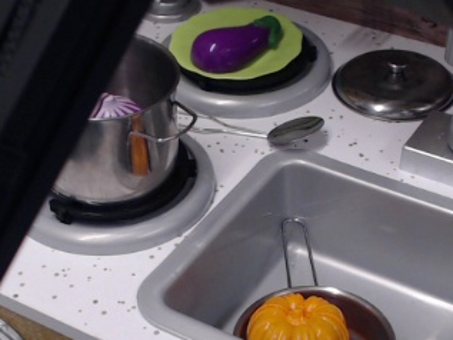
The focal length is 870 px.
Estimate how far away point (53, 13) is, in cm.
16.4
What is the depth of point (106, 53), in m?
0.176
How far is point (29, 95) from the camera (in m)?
0.167
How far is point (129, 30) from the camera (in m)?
0.177
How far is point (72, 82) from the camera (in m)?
0.173
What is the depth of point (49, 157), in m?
0.179
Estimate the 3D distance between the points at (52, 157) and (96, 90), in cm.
1.7
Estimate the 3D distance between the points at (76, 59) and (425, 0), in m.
0.076
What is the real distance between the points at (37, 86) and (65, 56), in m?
0.008
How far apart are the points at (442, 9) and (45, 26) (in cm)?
8.4
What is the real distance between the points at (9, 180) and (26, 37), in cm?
2.8
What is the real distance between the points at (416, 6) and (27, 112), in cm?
9.1
